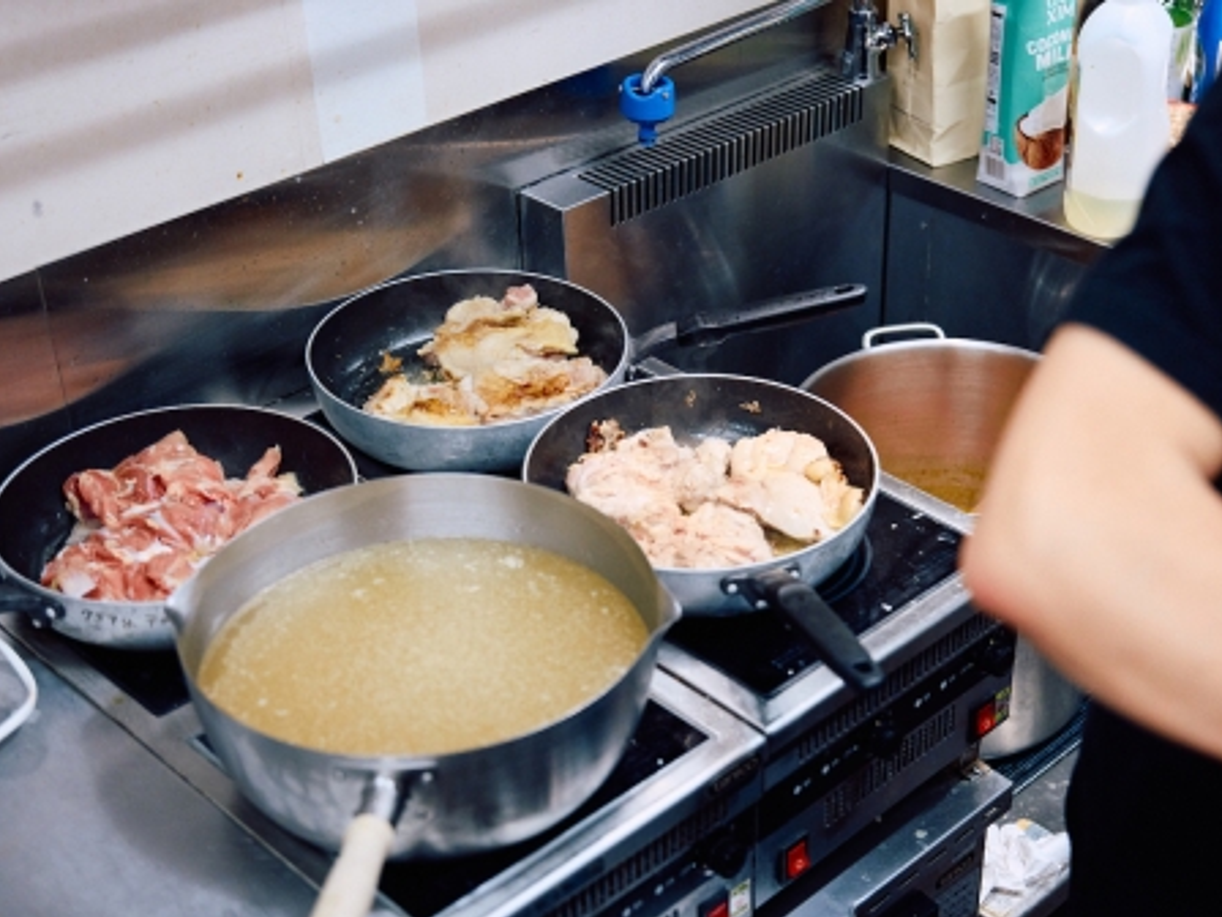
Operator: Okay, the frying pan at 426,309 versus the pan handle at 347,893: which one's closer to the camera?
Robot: Between the frying pan at 426,309 and the pan handle at 347,893, the one closer to the camera is the pan handle.
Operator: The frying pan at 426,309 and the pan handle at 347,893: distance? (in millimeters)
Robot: Straight-line distance, the frying pan at 426,309 to the pan handle at 347,893: 784 mm.
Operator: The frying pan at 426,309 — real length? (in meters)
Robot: The physical length of the frying pan at 426,309 comes to roughly 0.436 m.
